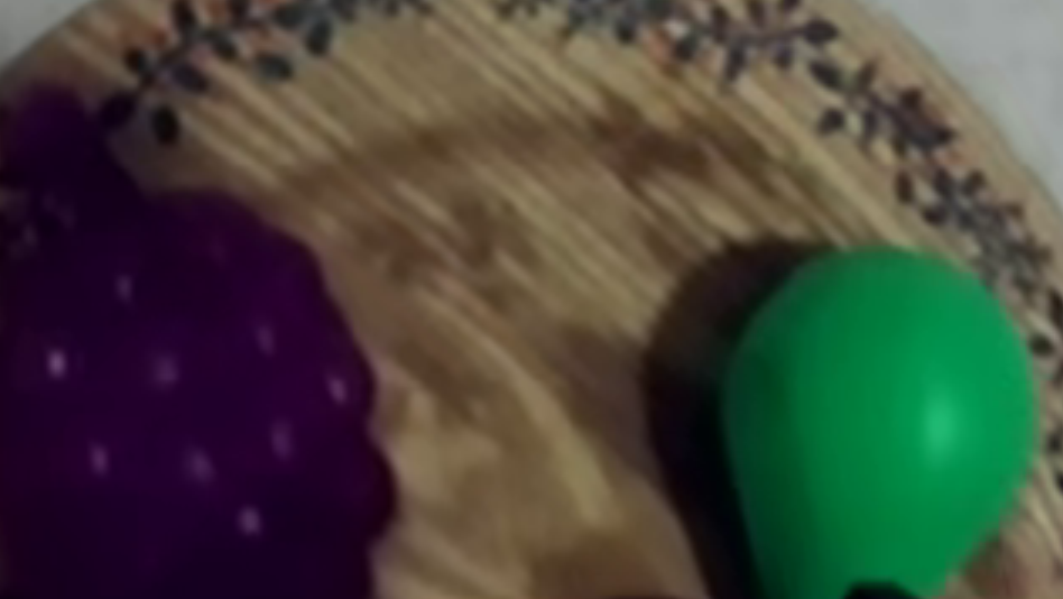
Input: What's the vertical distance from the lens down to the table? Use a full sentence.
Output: The lens's height over the table is 261 mm.
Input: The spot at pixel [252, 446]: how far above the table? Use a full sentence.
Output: Relative to the table, the height of the spot at pixel [252, 446] is 52 mm.
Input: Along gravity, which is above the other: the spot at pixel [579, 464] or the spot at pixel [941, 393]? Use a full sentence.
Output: The one that's higher is the spot at pixel [941, 393].
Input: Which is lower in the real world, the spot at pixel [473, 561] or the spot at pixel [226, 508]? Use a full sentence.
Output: The one that's lower is the spot at pixel [473, 561].
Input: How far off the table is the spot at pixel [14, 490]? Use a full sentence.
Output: Relative to the table, the height of the spot at pixel [14, 490] is 38 mm.
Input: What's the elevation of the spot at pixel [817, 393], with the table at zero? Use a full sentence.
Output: Relative to the table, the height of the spot at pixel [817, 393] is 48 mm.
